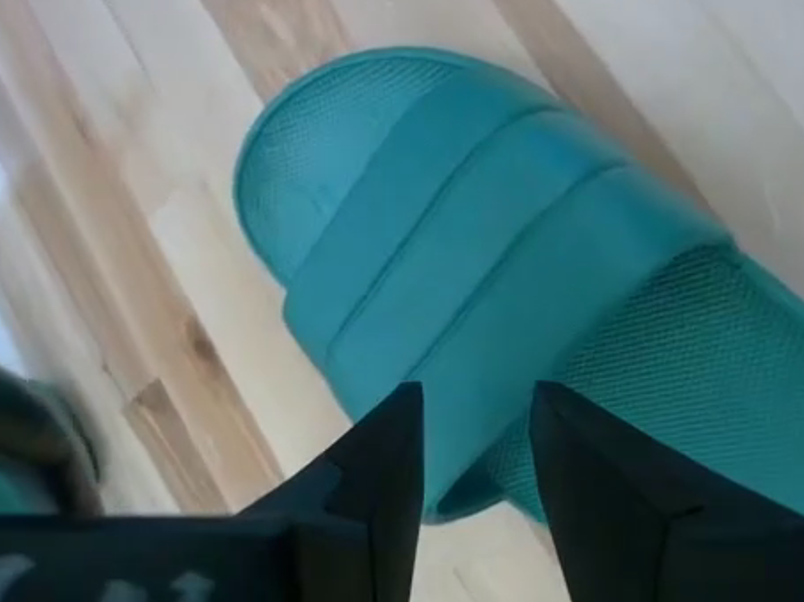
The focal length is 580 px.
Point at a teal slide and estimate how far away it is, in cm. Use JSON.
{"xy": [492, 263], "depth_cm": 12.7}
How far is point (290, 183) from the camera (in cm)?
19.1
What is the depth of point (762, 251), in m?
0.15
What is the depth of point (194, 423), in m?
0.27
